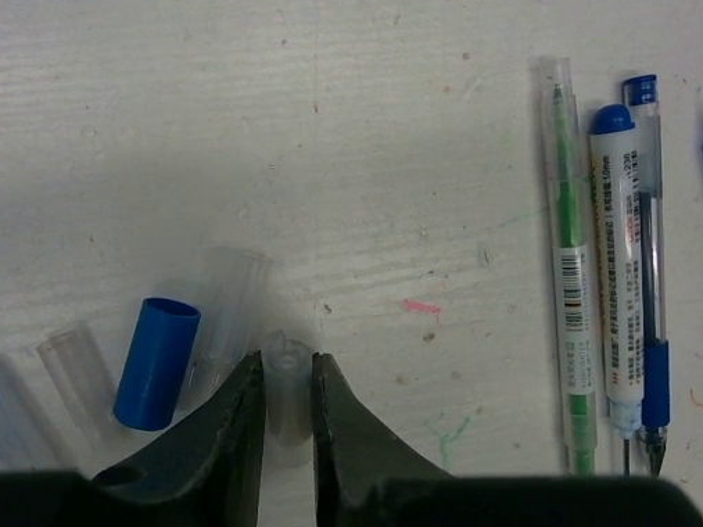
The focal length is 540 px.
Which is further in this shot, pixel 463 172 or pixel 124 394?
pixel 463 172

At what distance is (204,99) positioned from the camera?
133mm

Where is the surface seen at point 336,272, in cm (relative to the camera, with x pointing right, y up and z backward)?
(-0.4, -0.3, -15.0)

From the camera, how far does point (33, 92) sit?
12.2cm

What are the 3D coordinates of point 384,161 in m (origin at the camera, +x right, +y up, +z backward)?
(0.009, 0.028, -0.148)

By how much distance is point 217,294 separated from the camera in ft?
0.467

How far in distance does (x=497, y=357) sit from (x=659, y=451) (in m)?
0.070

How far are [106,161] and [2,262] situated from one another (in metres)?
0.035

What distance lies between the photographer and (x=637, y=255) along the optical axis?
0.537 feet

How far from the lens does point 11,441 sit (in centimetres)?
13.2

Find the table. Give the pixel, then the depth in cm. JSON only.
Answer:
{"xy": [291, 63], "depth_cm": 13.7}

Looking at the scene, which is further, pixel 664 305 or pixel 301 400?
pixel 664 305

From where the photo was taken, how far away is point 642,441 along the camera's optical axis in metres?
0.188

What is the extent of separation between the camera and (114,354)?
13.8cm

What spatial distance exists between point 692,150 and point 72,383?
0.643 ft

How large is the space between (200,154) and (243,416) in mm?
69

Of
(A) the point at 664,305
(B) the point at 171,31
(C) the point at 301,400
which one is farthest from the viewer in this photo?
(A) the point at 664,305

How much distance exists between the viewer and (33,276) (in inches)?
5.09

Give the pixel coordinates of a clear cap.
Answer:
(287, 346)
